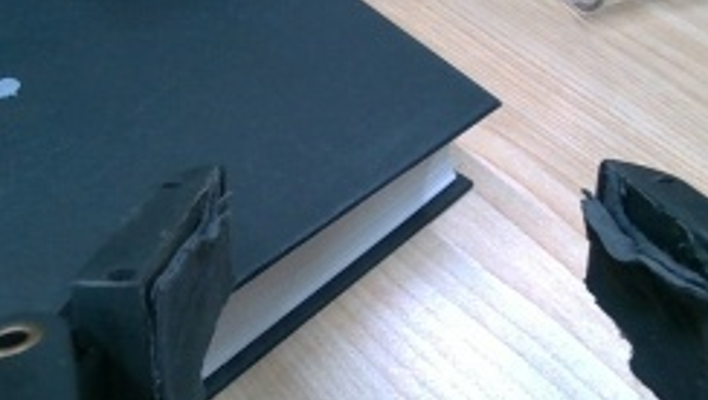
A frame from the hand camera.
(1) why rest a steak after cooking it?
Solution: Resting lets the juices settle back into the meat so fewer run out when you cut it.
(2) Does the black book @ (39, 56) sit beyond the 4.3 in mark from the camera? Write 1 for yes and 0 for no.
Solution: 1
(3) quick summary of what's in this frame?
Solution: A closed black hardcover book lies on a light wood-grain surface, with two worn dark gripper fingers in the foreground.
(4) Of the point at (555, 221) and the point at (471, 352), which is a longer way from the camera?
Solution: the point at (555, 221)
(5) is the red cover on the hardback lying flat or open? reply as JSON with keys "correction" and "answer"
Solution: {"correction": "the cover is black, not red", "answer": "lying flat, closed"}
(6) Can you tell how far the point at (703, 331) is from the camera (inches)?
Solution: 2.8 in
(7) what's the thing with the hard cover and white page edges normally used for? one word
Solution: Reading
